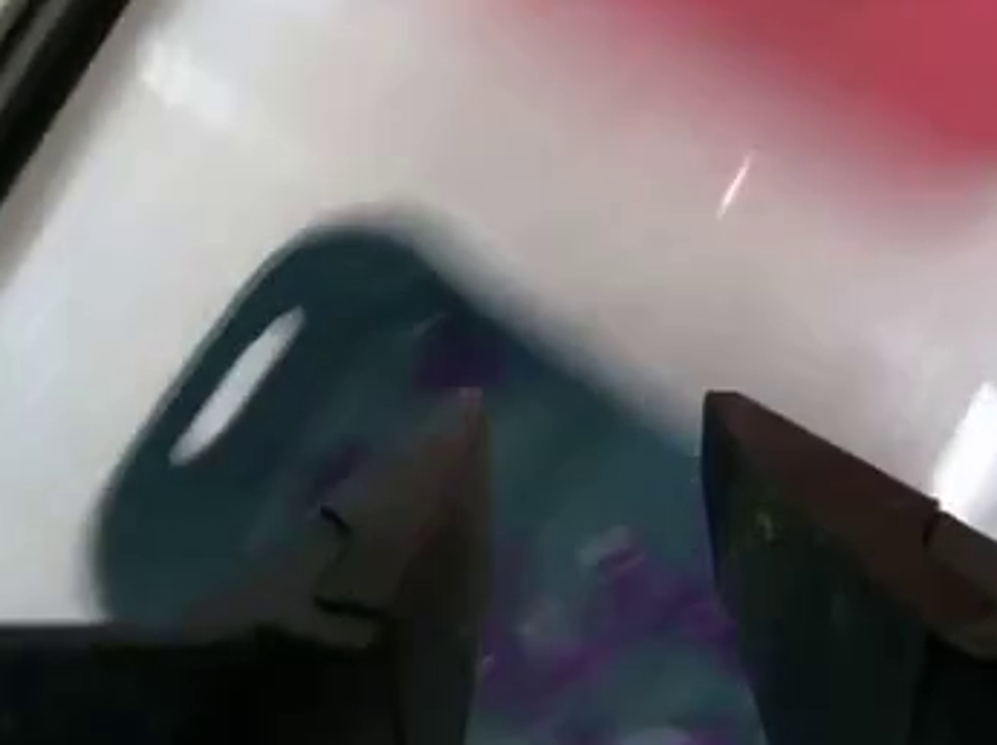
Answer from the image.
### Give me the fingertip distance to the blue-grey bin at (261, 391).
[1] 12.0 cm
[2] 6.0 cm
1

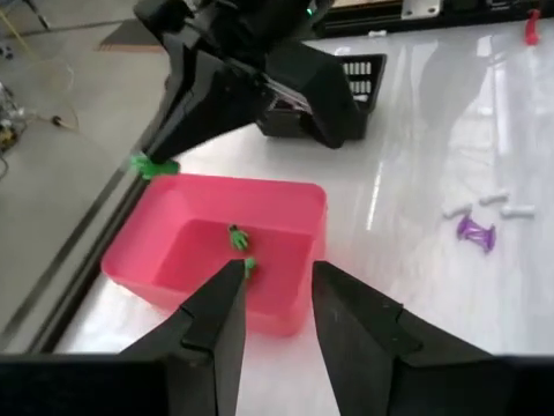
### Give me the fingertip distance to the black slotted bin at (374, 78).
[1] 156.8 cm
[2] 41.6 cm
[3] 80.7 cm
2

